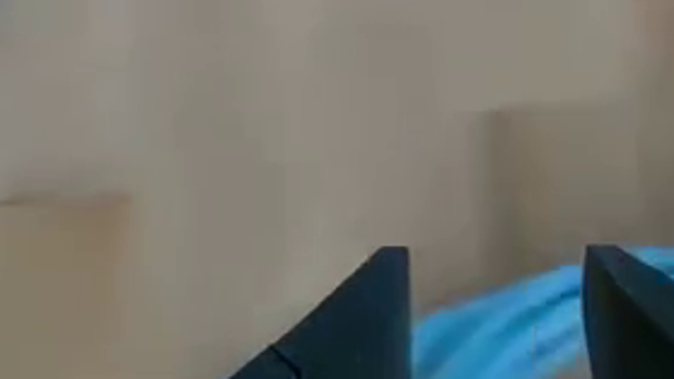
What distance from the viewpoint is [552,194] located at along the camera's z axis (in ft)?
0.62

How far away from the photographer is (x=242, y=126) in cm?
19.8

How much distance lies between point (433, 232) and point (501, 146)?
2.7 centimetres

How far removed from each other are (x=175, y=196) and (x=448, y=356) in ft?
0.25

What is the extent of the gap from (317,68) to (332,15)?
0.01 meters

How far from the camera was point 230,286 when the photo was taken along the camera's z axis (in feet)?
0.63

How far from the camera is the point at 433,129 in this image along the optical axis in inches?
7.62

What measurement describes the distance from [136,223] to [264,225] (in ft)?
0.10

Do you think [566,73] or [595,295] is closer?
[595,295]

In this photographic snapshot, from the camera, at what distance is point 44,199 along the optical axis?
0.20m

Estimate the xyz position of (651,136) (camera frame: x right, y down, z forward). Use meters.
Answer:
(0.079, -0.013, 0.189)

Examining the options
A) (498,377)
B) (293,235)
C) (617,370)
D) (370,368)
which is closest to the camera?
(370,368)

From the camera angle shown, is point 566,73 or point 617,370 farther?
point 566,73

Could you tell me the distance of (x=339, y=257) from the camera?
0.19 meters

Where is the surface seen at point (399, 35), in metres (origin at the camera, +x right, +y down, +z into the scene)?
(0.016, -0.039, 0.198)

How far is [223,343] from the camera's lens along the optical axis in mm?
190

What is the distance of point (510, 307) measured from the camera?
0.17 meters
